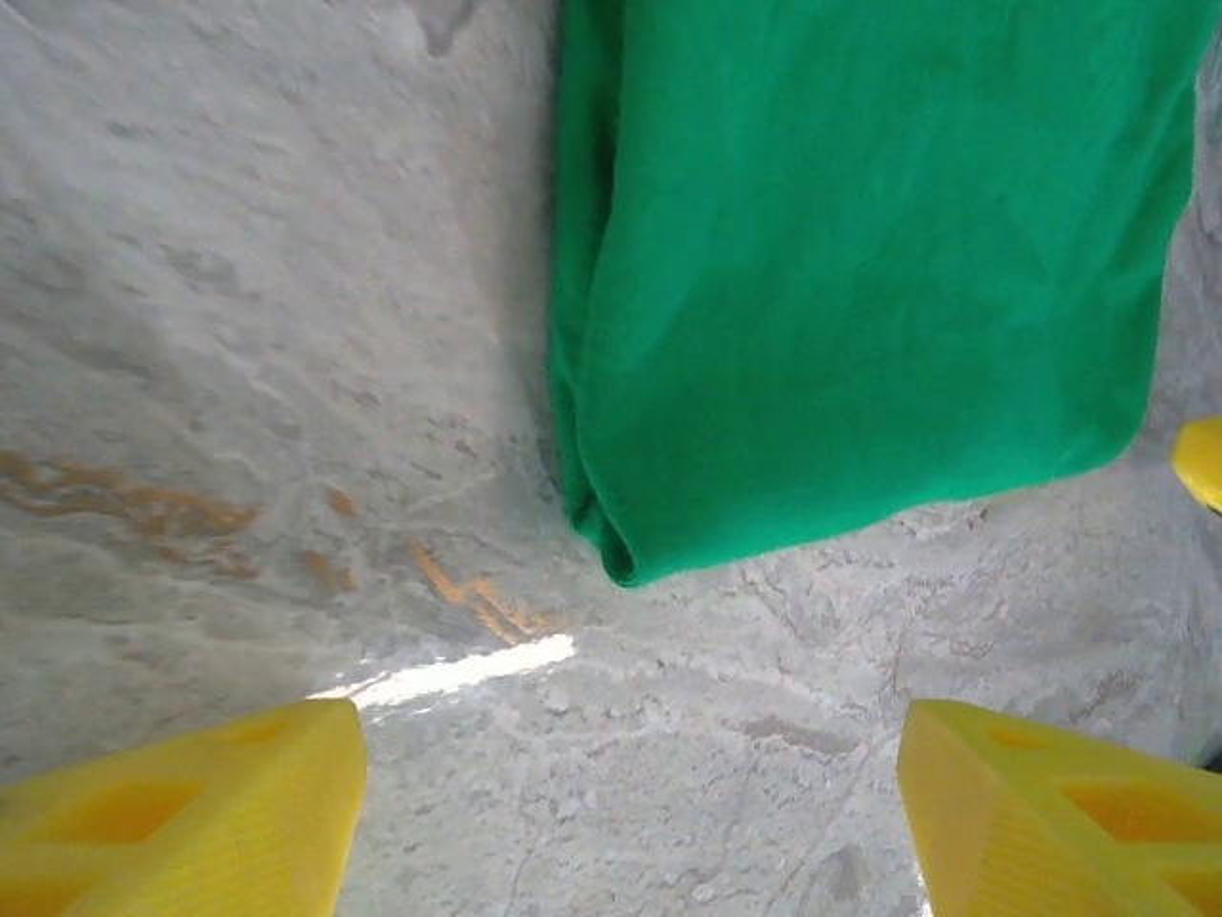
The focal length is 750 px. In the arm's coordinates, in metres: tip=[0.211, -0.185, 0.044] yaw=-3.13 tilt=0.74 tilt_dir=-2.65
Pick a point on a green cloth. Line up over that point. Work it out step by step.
Green cloth: pixel (863, 234)
Spot straight below the gripper: (497, 659)
Offset right in the image ≈ 0.079 m
Offset up in the image ≈ 0.072 m
Image right, in the arm's axes = (cos(yaw), sin(yaw)) = (cos(-3.13), sin(-3.13)) = (-1.000, -0.012)
Image up, in the arm's axes = (-sin(yaw), cos(yaw)) = (0.012, -1.000)
Move = offset right × image right + offset up × image up = 0.079 × (-1.000, -0.012) + 0.072 × (0.012, -1.000) = (-0.078, -0.073) m
Goal = tip + move = (0.211, -0.185) + (-0.078, -0.073) = (0.133, -0.258) m
Length of the move = √((-0.078)² + (-0.073)²) = 0.107 m
Already lined up (within 0.02 m)? 0.107 ≥ 0.02, so no
